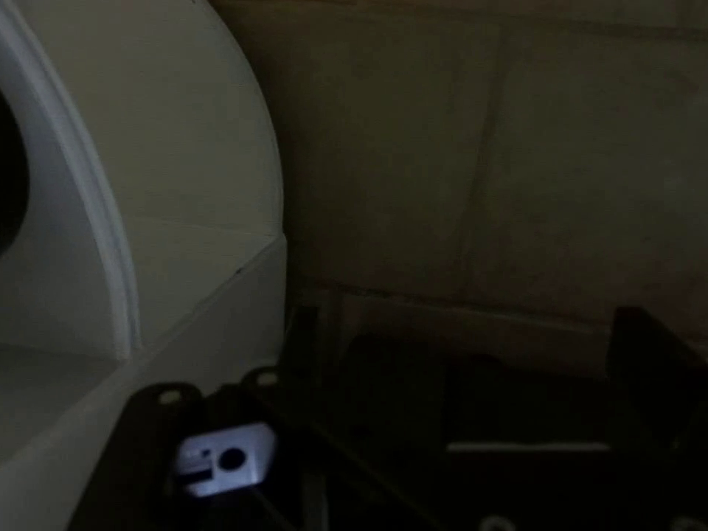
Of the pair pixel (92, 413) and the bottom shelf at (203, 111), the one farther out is the bottom shelf at (203, 111).
